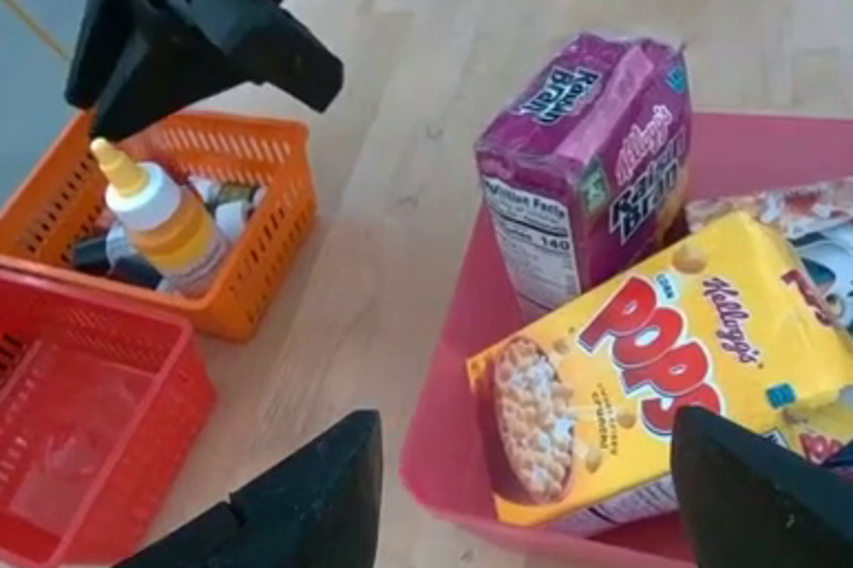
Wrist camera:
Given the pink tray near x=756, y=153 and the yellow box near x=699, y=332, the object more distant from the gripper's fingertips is the pink tray.
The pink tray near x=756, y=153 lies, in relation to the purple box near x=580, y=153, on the right side of it in the image.
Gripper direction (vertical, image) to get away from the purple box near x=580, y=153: down.
